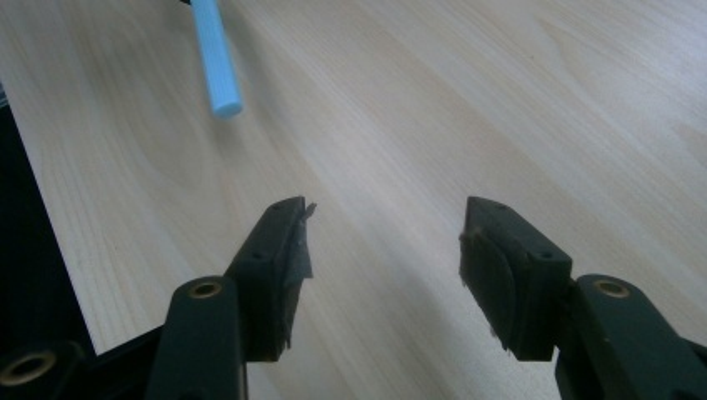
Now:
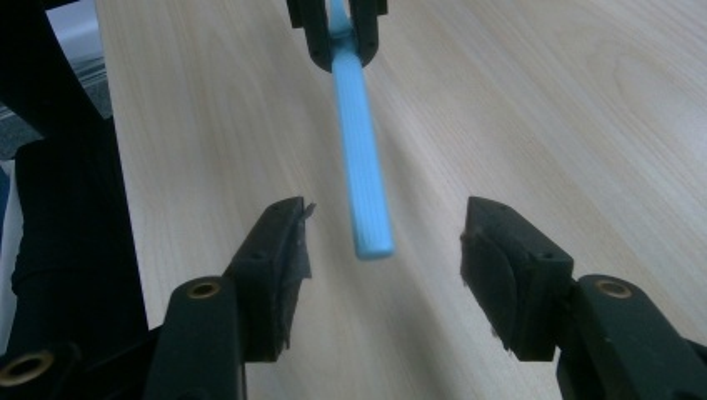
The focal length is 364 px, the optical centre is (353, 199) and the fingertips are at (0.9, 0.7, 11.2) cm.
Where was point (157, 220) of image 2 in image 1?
[54, 154]
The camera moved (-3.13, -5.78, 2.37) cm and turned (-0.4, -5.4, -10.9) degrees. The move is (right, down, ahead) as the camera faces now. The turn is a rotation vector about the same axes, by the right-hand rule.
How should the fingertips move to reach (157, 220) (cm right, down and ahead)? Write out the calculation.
Match in image 1: (54, 154)
Lens distortion: small
Without the rotation = (54, 154) rotated by (0.4, 5.4, 10.9) degrees = (120, 106)
Disparity in y = 106 - 220 = -114 px
Pixels from centre = 106 - 199 = -93 px
Depth = (focal length * move down - pixels from centre * move ahead) / disparity = (364 * (-5.78) - (-93) * 2.37) / (-114) = (-2103.92 - (-220.41)) / (-114) = -1883.51 / (-114) = 16.5 cm
Right of the camera = (x - centre x) * depth / focal length = (157 - 353) * 16.5 / 364 = -8.9 cm
Down from the camera = (y - centre y) * depth / focal length = (220 - 199) * 16.5 / 364 = 1.0 cm
Offset = (right, down, depth) - fingertips = (-8.9, 1.0, 16.5) - (0.9, 0.7, 11.2) = (-9.8, 0.3, 5.3) cm
Between the fingers? no
